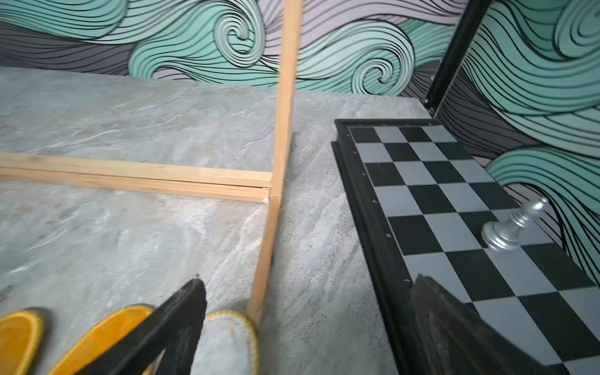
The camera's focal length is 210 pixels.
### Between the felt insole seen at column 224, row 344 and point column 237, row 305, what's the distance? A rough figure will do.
roughly 3 centimetres

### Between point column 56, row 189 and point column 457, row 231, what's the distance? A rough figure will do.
roughly 46 centimetres

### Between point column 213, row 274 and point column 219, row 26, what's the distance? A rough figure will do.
roughly 49 centimetres

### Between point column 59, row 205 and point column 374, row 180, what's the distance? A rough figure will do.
roughly 37 centimetres

